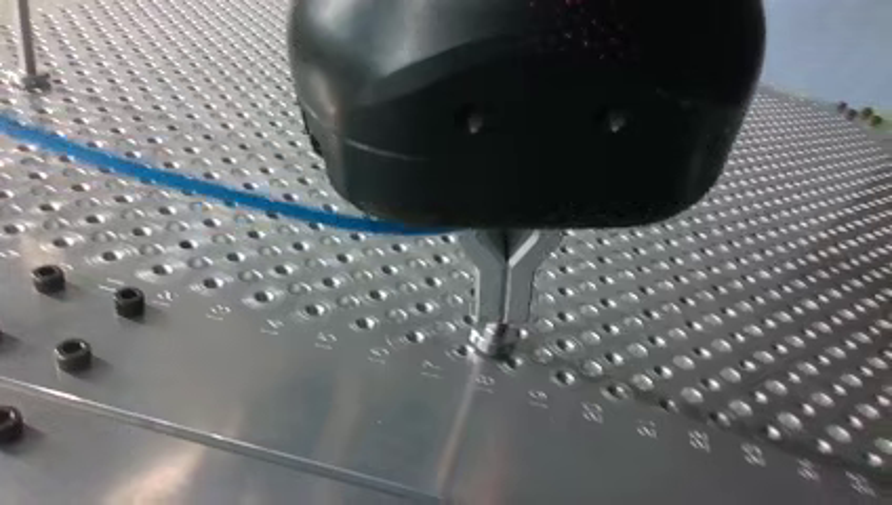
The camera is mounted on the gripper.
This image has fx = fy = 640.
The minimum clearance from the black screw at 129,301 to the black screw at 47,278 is 2.1 cm.
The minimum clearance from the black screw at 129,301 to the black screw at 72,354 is 1.9 cm.
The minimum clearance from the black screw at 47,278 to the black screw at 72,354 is 3.0 cm.
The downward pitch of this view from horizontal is 31°.
